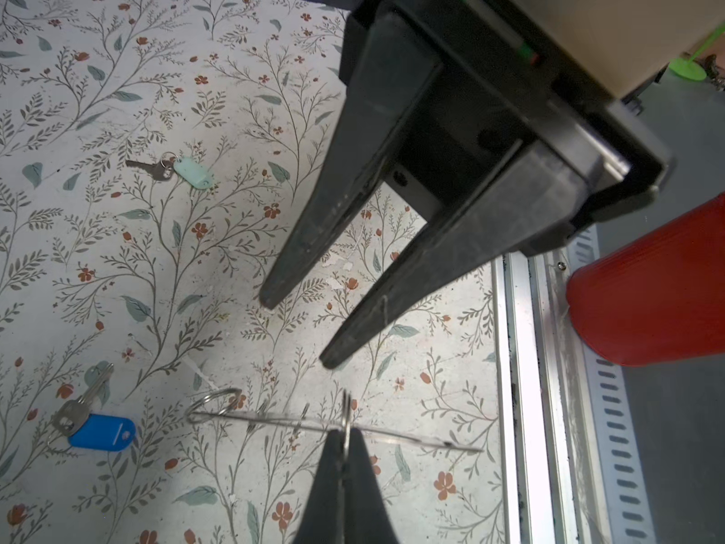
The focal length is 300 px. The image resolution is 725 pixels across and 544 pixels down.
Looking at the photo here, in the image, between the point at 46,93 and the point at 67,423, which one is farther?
the point at 46,93

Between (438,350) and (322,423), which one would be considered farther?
(438,350)

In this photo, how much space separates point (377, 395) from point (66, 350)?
10.66 inches

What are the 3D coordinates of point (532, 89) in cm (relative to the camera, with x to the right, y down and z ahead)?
(4.3, -4.4, 8.1)

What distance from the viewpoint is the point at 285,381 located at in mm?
266

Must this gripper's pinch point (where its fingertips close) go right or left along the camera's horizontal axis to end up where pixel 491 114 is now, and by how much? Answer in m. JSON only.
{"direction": "right", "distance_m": 0.042}

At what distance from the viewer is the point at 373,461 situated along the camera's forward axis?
0.26m

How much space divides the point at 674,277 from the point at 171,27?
0.62 m

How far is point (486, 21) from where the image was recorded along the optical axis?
0.266 ft

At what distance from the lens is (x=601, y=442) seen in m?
0.30

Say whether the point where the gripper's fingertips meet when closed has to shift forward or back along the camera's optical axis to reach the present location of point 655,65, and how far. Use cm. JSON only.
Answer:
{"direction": "back", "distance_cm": 2.0}

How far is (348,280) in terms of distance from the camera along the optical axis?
313 mm

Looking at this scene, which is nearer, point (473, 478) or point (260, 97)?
point (473, 478)

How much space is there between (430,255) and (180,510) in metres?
0.27

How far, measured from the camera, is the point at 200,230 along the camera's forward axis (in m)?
0.31

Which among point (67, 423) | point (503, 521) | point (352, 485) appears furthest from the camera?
point (503, 521)

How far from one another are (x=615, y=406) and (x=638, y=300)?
10.5 centimetres

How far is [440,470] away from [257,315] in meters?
0.20

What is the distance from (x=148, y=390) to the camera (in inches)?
9.61

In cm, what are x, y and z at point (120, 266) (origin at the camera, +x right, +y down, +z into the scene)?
(-23.2, -0.5, 27.7)

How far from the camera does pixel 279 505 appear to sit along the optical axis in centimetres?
23.2

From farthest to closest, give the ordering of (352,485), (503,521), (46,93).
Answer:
(46,93), (503,521), (352,485)

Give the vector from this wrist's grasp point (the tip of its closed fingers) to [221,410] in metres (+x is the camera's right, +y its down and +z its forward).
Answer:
(-0.112, 0.057, 0.155)

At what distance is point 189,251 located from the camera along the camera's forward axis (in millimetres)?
295

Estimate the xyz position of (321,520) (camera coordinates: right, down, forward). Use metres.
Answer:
(-0.009, 0.047, 0.062)

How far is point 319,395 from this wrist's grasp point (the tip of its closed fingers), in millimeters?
184

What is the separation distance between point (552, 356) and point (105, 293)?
43.5 cm
